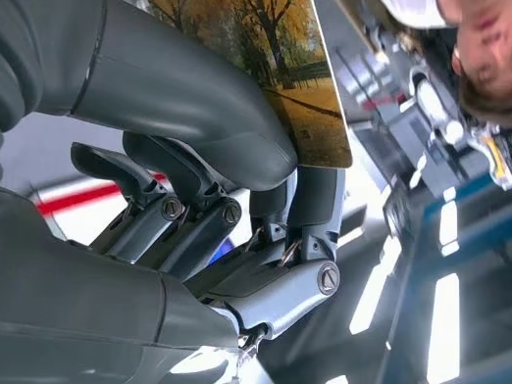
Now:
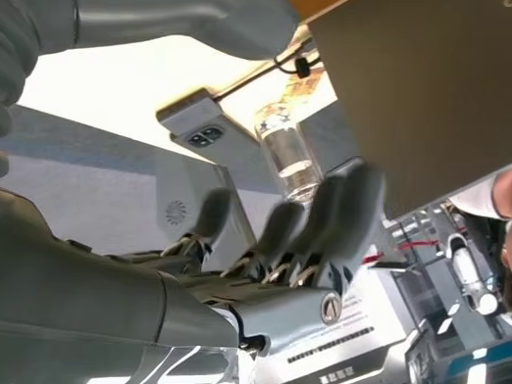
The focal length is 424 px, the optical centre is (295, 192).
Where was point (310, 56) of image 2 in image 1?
out of view
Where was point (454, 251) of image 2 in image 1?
[416, 85]
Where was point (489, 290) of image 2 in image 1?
[454, 117]
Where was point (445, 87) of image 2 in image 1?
out of view
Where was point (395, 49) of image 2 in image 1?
out of view
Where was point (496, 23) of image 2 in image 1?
out of view
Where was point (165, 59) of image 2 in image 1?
out of view
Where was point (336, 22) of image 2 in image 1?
out of view
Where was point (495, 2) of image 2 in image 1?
out of view
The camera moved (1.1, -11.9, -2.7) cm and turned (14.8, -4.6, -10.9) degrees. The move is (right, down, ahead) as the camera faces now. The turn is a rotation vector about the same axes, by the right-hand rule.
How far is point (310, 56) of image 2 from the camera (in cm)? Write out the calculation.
Match in image 1: out of view, so can't triangulate
Depth ~ 52.2 cm
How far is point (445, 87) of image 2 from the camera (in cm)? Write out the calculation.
Match in image 1: out of view, so can't triangulate
Depth ~ 32.6 cm
